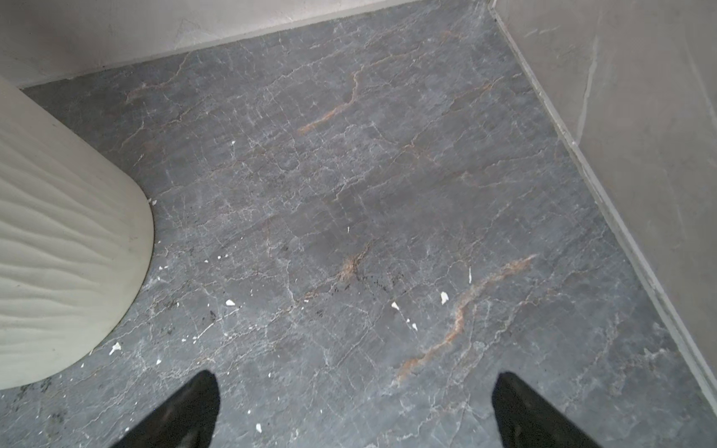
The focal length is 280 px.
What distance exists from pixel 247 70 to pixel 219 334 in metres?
0.311

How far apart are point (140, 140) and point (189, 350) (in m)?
0.249

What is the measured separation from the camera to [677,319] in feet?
0.903

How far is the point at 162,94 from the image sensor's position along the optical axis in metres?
0.369

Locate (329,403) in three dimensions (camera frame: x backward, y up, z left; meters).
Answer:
(-0.246, -0.146, 0.025)

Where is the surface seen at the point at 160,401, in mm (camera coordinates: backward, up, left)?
(-252, -148, 176)

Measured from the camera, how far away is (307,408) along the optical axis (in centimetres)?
24.5

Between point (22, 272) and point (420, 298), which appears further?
point (420, 298)

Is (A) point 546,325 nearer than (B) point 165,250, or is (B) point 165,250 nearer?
(A) point 546,325

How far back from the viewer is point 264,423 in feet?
0.797

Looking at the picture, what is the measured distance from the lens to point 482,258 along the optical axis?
281 mm

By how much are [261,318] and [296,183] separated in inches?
5.41

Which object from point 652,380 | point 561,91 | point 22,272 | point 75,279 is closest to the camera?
point 22,272

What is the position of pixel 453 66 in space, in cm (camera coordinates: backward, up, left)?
(-36.5, 19.1, -12.3)

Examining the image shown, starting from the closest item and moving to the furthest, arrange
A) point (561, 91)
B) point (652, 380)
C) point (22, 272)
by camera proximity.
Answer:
1. point (22, 272)
2. point (652, 380)
3. point (561, 91)

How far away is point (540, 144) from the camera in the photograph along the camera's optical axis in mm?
321

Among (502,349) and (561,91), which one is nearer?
(502,349)

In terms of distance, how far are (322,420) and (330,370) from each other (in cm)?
3.6

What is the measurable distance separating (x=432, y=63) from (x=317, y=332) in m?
0.338

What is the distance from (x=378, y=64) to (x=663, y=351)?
404mm

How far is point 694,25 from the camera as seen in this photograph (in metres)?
0.241

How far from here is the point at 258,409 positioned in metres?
0.246

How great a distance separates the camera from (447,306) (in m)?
0.268
